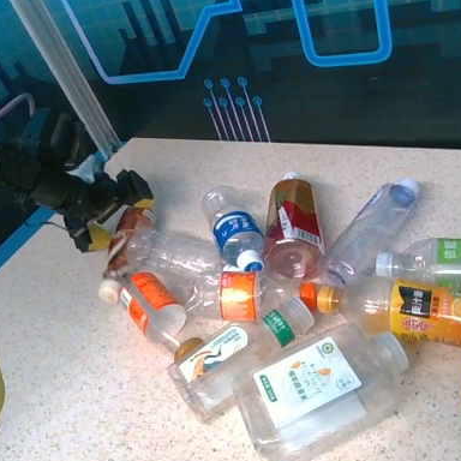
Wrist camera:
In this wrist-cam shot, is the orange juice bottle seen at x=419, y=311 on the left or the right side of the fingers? right
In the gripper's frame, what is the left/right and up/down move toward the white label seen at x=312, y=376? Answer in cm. 8.0 centimetres right, 27.4 centimetres down
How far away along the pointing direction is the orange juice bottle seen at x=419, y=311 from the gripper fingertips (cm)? approx. 28.6 centimetres
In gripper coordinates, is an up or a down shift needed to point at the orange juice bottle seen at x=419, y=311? down
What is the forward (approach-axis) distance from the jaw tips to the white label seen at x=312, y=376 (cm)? approx. 25.1 centimetres
